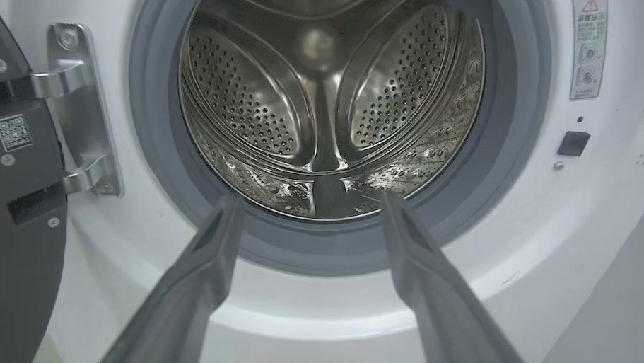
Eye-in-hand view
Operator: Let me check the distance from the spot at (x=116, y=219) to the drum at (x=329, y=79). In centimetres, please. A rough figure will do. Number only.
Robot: 46
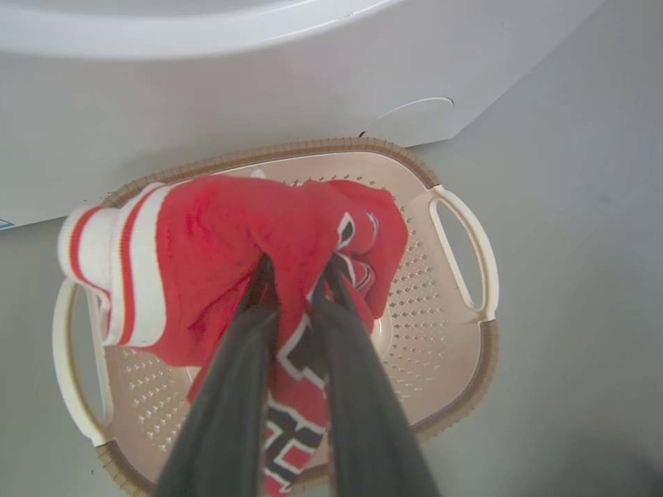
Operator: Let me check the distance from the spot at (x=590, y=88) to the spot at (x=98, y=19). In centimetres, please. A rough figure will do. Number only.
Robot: 72
